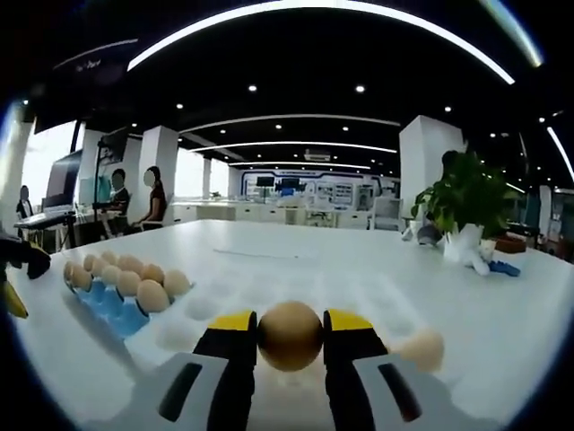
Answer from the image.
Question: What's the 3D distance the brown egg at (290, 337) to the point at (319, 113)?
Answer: Approximately 429.6cm.

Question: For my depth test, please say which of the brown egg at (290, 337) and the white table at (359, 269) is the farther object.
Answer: That's the white table.

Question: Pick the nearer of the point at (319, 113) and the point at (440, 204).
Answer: The point at (440, 204) is in front.

